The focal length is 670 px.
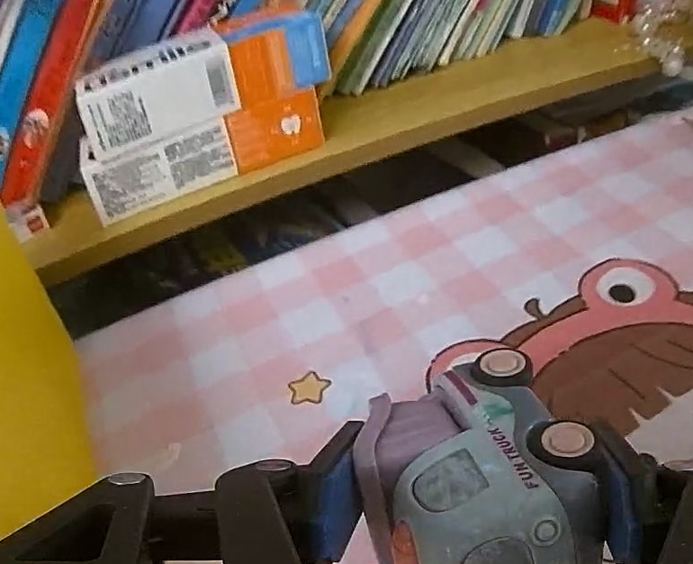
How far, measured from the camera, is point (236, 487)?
0.324 feet

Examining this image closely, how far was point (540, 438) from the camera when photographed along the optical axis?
119 millimetres

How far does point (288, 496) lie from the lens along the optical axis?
106 millimetres

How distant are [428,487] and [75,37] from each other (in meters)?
0.36

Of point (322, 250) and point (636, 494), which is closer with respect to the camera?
point (636, 494)

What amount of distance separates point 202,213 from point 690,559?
0.35m

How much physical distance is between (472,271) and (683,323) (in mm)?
115

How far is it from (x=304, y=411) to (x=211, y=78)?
18.9 centimetres

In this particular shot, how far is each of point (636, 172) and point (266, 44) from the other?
0.24 metres

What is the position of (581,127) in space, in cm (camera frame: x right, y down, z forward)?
(19.8, -13.3, 53.9)

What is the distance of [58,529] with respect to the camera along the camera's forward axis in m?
0.09

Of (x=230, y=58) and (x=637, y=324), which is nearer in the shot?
(x=637, y=324)

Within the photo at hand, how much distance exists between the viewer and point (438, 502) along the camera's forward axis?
0.381ft

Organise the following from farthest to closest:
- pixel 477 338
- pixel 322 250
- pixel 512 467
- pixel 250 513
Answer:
pixel 322 250 → pixel 477 338 → pixel 512 467 → pixel 250 513

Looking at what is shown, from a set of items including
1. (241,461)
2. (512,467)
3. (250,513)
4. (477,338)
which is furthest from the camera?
(477,338)

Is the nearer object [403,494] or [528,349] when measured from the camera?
[403,494]

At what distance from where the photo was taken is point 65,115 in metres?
0.39

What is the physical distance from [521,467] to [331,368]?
0.21 m

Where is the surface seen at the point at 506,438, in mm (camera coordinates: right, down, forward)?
(30, 30, 124)

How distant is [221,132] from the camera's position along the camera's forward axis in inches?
15.02

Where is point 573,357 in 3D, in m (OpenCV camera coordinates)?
(0.103, 0.035, 0.294)

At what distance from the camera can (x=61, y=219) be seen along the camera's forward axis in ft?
1.33

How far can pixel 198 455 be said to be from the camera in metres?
0.29
